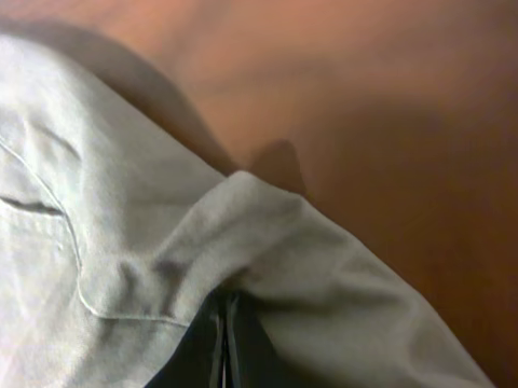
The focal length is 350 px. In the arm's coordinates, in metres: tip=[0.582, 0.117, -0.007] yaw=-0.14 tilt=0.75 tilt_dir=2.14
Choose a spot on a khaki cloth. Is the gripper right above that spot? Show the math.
Khaki cloth: at (101, 248)
Going straight down, the gripper lands at: (229, 319)
Offset right in the image ≈ -0.048 m
Offset up in the image ≈ 0.018 m
Image right, in the arm's axes = (cos(yaw), sin(yaw)) = (cos(-0.14), sin(-0.14)) = (0.990, -0.140)
Image up, in the arm's axes = (-sin(yaw), cos(yaw)) = (0.140, 0.990)
Move = offset right · image right + offset up · image up = -0.048 · (0.990, -0.140) + 0.018 · (0.140, 0.990) = (-0.045, 0.025) m
Target = tip + move = (0.582, 0.117) + (-0.045, 0.025) = (0.537, 0.142) m
Distance to move = √((-0.045)² + 0.025²) = 0.051 m
Lined up (within 0.02 m)? 0.051 ≥ 0.02, so no
